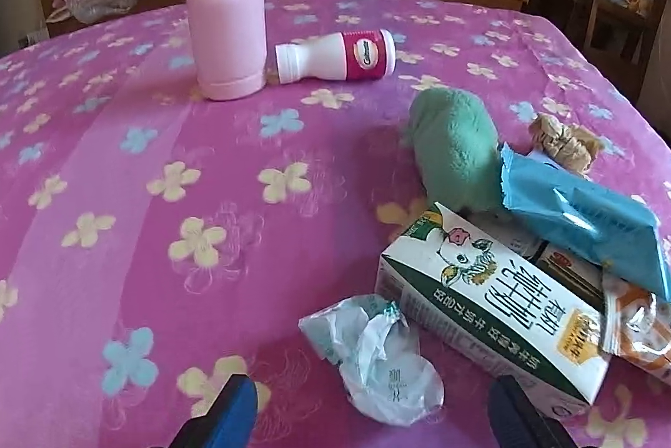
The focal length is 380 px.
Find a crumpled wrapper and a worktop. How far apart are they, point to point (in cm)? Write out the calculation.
Crumpled wrapper: at (378, 358), depth ≈ 15.3 cm
Worktop: at (57, 239), depth ≈ 20.6 cm
Gap in the image plane ≈ 23.5 cm
Depth gap = 20.6 - 15.3 = 5.3 cm
Distance = √(gap in the image plane² + depth gap²) = √(23.5² + 5.3²) = 24.1 cm
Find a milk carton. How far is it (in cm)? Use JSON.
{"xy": [495, 311], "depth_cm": 16.1}
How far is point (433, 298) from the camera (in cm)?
16.9
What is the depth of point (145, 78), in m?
0.339
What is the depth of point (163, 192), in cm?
23.6
